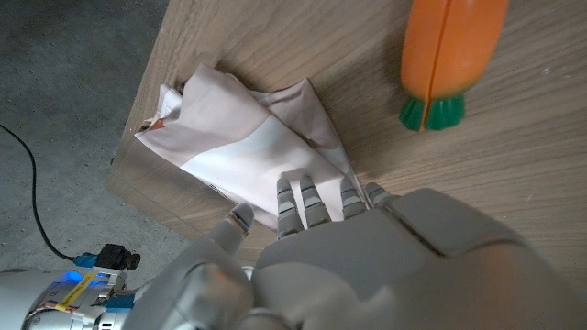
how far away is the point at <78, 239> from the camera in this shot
That's 26.2in.

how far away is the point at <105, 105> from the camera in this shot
That's 30.2in.

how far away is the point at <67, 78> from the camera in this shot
That's 28.3in.

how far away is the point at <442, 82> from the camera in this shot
That's 4.0in.

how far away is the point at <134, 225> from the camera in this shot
That's 30.1in.

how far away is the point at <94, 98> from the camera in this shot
That's 29.5in.

